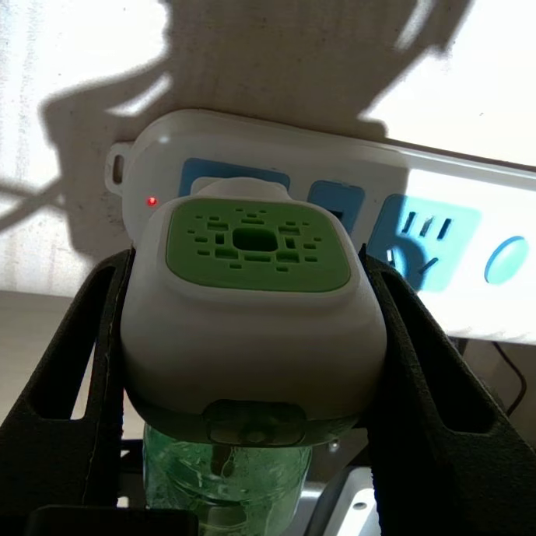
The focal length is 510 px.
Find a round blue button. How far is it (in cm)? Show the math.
Location: (505, 259)
Edges: (491, 283), (522, 236)
Span in pixels = √((522 − 491)² + (283 − 236)²) = 56 px
Real span ≈ 1.9 cm
Distance = focal length × real span ÷ span in pixels = 510 × 1.9 ÷ 56 = 17.3 cm
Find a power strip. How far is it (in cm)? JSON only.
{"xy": [479, 241], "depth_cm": 17.0}
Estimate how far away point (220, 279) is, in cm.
8.5
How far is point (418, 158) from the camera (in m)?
0.168
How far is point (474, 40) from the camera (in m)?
0.158
